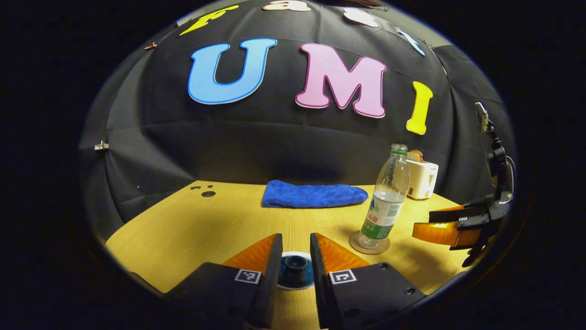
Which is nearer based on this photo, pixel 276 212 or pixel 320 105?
pixel 276 212

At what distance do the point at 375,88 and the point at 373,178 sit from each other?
43.3cm

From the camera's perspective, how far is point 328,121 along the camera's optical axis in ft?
1.557

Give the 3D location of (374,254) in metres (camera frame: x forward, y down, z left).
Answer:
(0.212, 0.192, -0.154)

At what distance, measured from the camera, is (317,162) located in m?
0.546

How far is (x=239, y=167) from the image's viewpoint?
0.551m

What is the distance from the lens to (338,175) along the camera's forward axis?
580 millimetres

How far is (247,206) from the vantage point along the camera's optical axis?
426 mm

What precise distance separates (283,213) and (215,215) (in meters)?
0.197

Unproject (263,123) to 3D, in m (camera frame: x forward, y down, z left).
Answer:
(0.466, -0.170, 0.108)

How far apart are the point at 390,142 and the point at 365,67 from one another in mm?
360

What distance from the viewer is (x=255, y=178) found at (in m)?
0.580

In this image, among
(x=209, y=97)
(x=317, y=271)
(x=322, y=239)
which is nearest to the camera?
(x=317, y=271)

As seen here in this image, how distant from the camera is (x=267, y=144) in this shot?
1.654ft

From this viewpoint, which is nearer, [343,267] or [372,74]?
[343,267]

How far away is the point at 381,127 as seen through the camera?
48.6cm

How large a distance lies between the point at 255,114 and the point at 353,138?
359 millimetres
